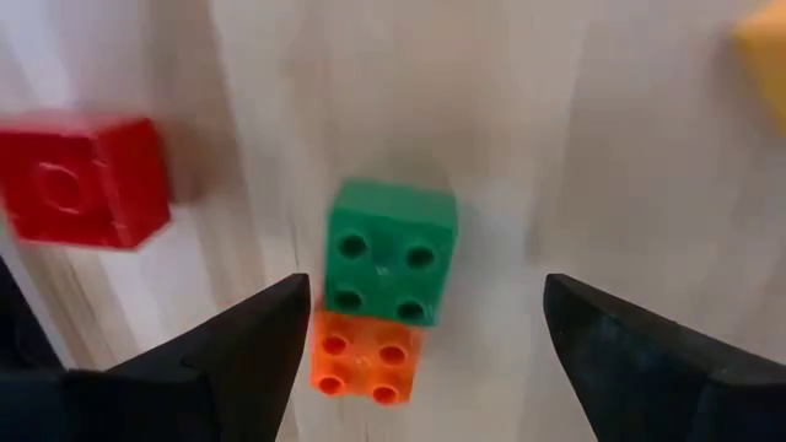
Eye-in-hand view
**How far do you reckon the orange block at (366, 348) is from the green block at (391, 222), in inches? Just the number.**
1.5

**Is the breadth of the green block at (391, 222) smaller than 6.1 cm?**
yes

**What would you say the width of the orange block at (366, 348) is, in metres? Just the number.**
0.030

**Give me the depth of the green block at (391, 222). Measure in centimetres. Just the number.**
9.3

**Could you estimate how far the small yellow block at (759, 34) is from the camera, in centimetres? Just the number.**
8.1

